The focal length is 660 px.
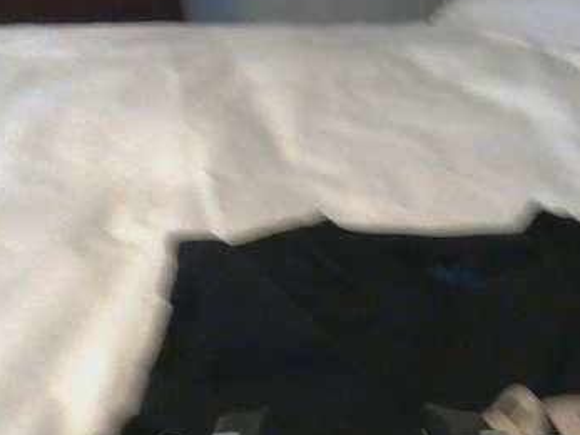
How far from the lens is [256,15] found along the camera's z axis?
3.402 m

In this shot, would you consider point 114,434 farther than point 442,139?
No

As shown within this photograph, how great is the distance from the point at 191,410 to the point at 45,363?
0.095 metres

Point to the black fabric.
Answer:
[412, 335]

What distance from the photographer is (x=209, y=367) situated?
342 mm

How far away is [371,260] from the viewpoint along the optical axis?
16.66 inches

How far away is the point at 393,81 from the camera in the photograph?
90.7 cm

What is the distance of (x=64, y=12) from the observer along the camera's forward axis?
274.1 cm

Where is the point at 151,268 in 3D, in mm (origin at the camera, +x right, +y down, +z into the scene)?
(-92, 35, 445)

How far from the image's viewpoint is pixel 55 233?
50.3 centimetres

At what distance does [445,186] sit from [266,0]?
3023 mm

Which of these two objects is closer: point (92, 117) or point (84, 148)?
point (84, 148)

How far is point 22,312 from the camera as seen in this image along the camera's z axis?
1.322ft

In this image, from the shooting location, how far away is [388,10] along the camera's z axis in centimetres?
354.8

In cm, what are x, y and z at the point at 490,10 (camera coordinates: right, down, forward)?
(43.9, -44.9, 146.4)

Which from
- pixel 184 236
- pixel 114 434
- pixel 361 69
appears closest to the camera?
pixel 114 434

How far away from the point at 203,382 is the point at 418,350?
11.5 centimetres

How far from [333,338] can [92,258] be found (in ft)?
0.655
